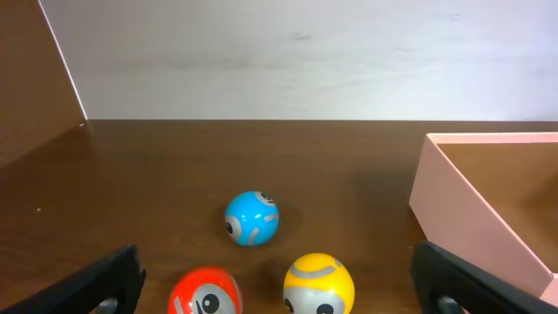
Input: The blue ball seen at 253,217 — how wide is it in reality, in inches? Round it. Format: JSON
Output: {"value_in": 2}
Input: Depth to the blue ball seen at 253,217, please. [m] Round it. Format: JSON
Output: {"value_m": 0.29}
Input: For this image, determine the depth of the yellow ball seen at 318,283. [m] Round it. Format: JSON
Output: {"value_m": 0.22}
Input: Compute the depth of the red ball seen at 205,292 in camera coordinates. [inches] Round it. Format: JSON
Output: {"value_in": 8}
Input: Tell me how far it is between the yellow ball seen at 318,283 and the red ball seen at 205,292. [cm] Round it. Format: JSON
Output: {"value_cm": 9}
